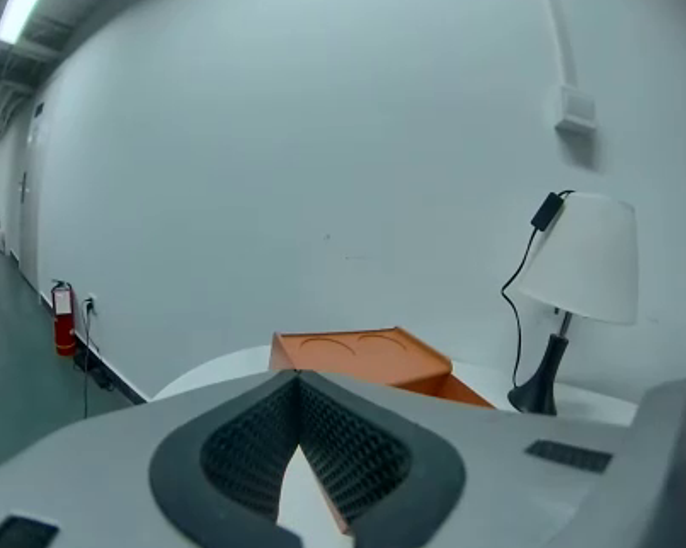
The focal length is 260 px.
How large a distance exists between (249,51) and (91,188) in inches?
43.88

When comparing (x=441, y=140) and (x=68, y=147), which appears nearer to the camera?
(x=441, y=140)

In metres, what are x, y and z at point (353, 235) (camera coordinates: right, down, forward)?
(0.025, -0.089, 0.598)

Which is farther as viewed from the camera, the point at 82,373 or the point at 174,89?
the point at 82,373

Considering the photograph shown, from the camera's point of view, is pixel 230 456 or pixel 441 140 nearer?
pixel 230 456

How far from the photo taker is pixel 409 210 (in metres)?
0.557

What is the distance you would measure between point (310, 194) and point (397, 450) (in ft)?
1.993

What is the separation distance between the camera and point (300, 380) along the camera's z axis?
10.1 centimetres

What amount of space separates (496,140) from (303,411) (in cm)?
62.3

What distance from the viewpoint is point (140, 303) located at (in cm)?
86.5

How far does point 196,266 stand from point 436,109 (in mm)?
811

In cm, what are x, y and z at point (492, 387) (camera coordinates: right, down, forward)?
(30.0, 22.6, 47.3)

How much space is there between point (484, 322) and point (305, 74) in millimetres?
759

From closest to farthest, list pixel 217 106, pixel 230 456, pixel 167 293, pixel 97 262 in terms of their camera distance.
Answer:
pixel 230 456, pixel 217 106, pixel 167 293, pixel 97 262

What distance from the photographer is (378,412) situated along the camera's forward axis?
76 mm

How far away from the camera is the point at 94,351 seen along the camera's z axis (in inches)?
41.17

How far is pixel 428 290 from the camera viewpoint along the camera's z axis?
0.572 m

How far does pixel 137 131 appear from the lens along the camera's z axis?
2.512 ft

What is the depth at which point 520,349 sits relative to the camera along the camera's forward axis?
53.1cm

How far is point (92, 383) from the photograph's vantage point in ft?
3.301

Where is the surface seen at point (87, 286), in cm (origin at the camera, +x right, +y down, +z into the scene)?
(-137.5, 11.0, 99.8)

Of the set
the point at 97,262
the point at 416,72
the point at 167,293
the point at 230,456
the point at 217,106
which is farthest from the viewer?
the point at 97,262

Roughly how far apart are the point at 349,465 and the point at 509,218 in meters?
0.582
